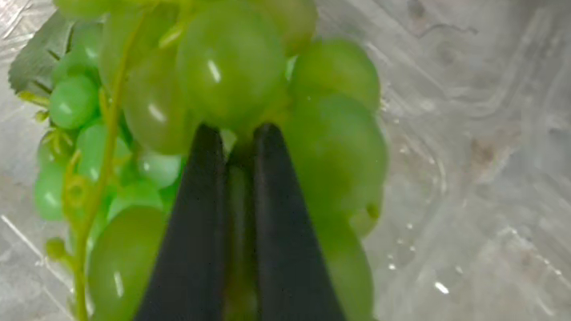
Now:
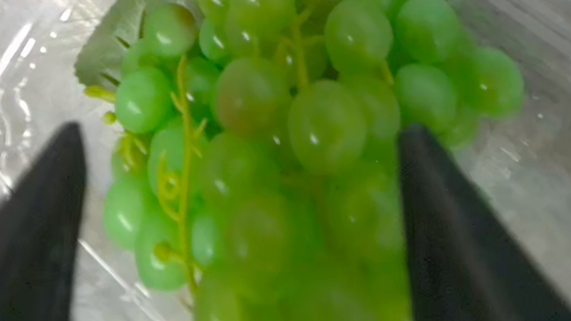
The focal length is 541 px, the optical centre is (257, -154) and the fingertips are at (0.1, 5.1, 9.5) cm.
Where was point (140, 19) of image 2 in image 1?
[69, 35]
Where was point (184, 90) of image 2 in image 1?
[106, 94]
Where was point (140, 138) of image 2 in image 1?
[68, 133]
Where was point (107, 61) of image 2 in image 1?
[38, 69]
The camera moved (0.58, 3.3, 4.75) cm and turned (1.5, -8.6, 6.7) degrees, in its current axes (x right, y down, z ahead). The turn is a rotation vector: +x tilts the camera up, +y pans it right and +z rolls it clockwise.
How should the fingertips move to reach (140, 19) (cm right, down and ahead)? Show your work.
Same point in image 1: (69, 35)
Lens distortion: small, but non-square pixels can throw off triangulation
Estimated depth ≈ 17.7 cm
Right of the camera ≈ -3.8 cm
Down from the camera ≈ 5.3 cm
From the fingertips = (right, down, depth) - fingertips = (-3.8, 5.3, 17.7) - (0.1, 5.1, 9.5) = (-3.9, 0.2, 8.2) cm
Between the fingers? no
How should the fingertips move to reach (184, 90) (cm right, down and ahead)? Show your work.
Same point in image 1: (106, 94)
Lens distortion: small, but non-square pixels can throw off triangulation
Estimated depth ≈ 14.9 cm
Right of the camera ≈ -2.0 cm
Down from the camera ≈ 6.3 cm
From the fingertips = (right, down, depth) - fingertips = (-2.0, 6.3, 14.9) - (0.1, 5.1, 9.5) = (-2.1, 1.2, 5.4) cm
Between the fingers? no
